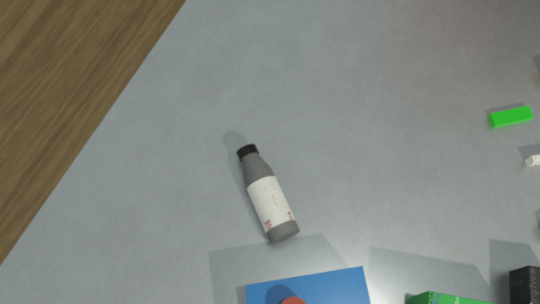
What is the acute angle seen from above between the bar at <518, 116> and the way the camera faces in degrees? approx. 79°
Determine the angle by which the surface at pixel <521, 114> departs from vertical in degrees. approx. 89°
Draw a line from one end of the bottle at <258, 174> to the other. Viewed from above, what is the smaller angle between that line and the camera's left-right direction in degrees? approx. 66°
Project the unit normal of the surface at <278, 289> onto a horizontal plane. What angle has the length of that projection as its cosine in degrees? approx. 90°
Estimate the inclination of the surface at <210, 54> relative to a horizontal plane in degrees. approx. 0°
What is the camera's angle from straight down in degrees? approx. 21°
